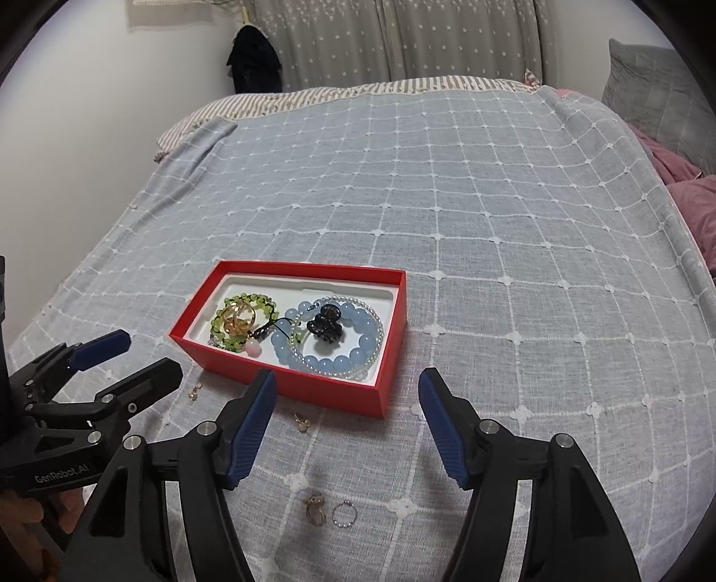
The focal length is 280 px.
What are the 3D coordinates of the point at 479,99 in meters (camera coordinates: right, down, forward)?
(0.360, -0.566, 0.546)

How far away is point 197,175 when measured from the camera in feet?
2.246

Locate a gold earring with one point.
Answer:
(193,393)

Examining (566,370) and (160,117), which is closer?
(566,370)

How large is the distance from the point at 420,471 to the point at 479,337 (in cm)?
12.1

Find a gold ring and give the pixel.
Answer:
(239,318)

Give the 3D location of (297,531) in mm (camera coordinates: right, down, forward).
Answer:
(-34, 152, 134)

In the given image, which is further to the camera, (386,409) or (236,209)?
(236,209)

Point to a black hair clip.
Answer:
(326, 327)

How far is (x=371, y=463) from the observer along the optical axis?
163 mm

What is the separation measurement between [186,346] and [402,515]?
0.208 meters

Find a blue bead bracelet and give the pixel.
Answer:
(353, 353)

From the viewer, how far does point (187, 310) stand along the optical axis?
22.0cm

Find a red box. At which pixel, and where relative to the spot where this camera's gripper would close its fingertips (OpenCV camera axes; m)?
[313, 389], offset (-0.024, 0.020, 0.043)

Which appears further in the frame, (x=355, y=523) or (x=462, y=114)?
(x=462, y=114)

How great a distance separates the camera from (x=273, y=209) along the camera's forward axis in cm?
45.9

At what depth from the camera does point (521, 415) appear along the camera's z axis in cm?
16.1

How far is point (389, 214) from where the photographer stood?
37.4cm

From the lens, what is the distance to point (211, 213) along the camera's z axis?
50.7 cm

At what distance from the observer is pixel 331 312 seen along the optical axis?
0.197 metres

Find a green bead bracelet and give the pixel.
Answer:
[251, 299]

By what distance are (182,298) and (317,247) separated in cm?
19.7

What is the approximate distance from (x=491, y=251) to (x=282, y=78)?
8.273 ft
